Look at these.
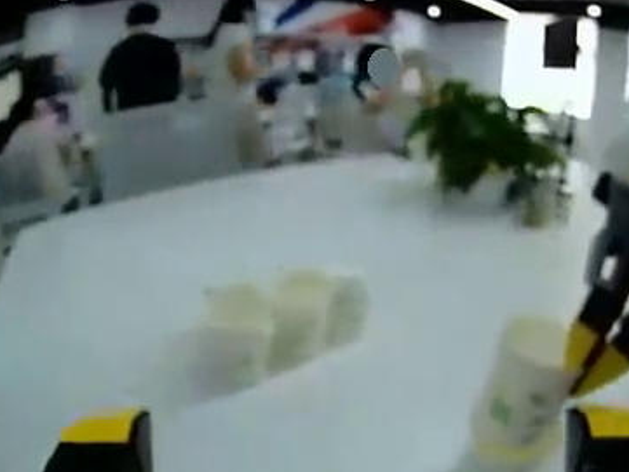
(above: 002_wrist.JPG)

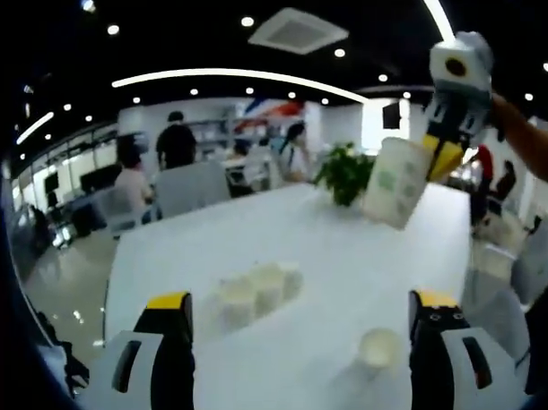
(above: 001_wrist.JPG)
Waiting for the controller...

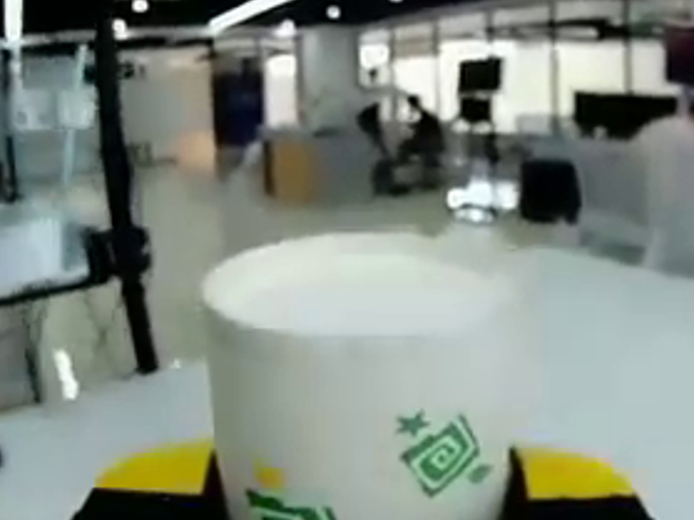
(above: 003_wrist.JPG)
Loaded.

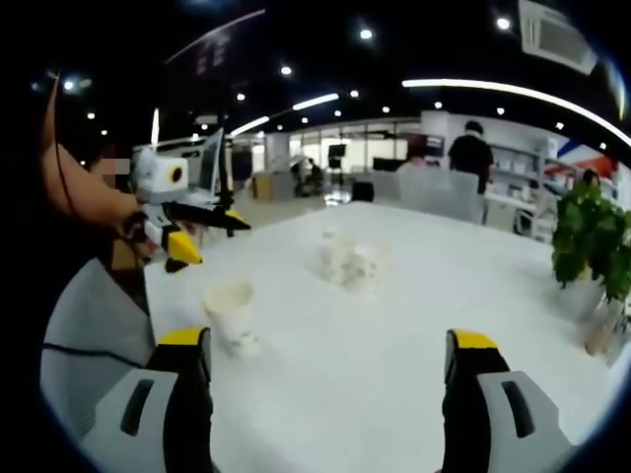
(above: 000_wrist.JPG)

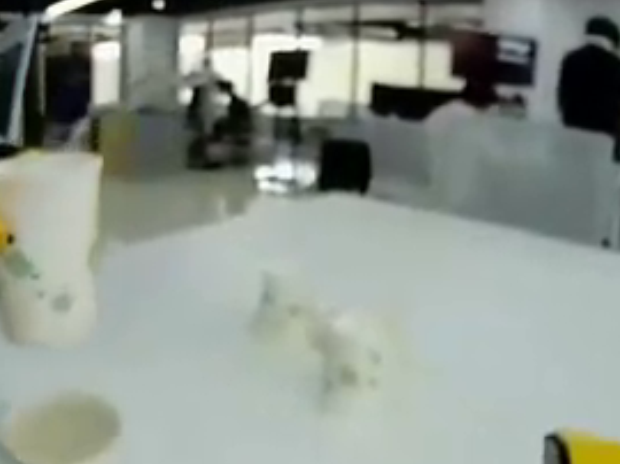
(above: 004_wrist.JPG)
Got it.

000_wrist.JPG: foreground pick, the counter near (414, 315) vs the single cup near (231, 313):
the single cup
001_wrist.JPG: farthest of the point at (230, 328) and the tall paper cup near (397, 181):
the point at (230, 328)
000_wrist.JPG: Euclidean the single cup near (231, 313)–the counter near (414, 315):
29 cm
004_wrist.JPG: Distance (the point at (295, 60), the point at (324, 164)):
110 cm
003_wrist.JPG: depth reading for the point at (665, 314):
69 cm
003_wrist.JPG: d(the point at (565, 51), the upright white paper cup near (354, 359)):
589 cm
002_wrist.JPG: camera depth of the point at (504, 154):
72 cm
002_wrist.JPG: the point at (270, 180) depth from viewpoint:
110 cm
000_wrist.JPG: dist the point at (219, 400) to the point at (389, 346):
25 cm
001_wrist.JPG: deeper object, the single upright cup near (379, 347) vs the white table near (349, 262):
the white table
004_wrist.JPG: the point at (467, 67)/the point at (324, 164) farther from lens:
the point at (324, 164)
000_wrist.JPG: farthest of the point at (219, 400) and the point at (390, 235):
the point at (390, 235)
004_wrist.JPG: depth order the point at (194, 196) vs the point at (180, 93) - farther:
the point at (180, 93)
